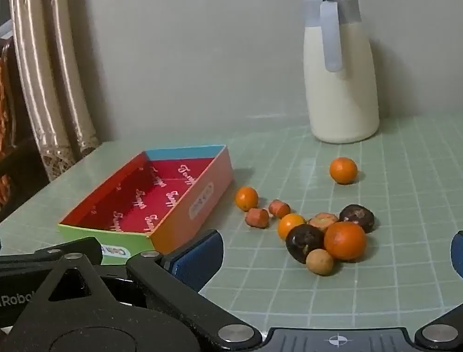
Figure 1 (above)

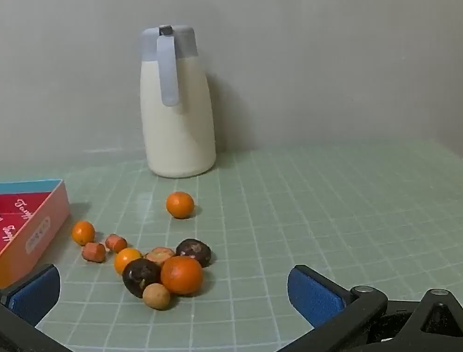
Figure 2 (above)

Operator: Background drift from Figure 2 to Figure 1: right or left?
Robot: Right
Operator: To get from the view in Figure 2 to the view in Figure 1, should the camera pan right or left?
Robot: Left
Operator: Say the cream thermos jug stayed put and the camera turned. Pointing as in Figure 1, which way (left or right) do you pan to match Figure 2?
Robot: Right
